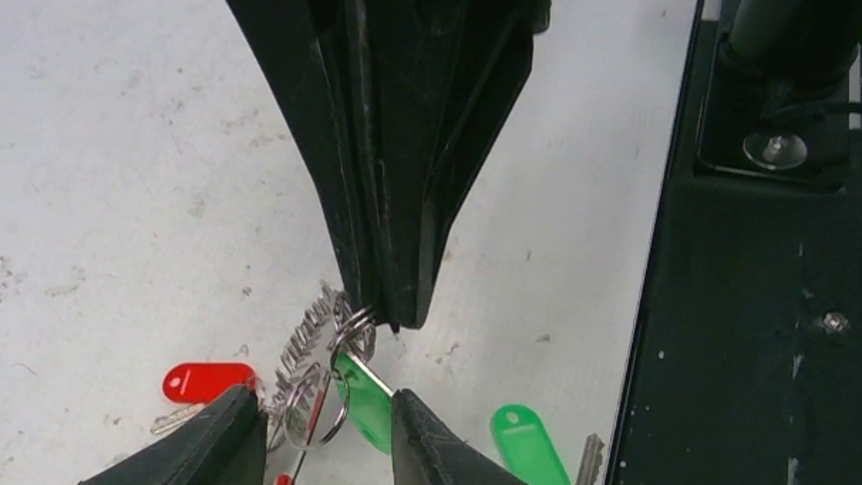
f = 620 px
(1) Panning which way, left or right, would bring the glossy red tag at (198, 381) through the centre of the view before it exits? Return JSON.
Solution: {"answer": "left"}
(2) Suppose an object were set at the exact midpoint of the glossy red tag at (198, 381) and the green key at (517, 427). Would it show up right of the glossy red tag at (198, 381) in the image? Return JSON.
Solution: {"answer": "yes"}
